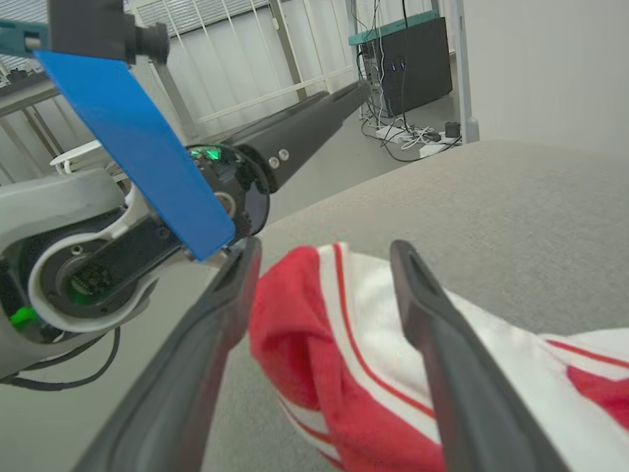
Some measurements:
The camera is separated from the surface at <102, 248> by 12.4 cm.
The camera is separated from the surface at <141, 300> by 14.1 cm.
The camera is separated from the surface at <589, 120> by 60.1 cm.
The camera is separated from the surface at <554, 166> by 35.9 cm.
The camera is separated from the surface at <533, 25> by 63.3 cm.
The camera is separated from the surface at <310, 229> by 39.9 cm.
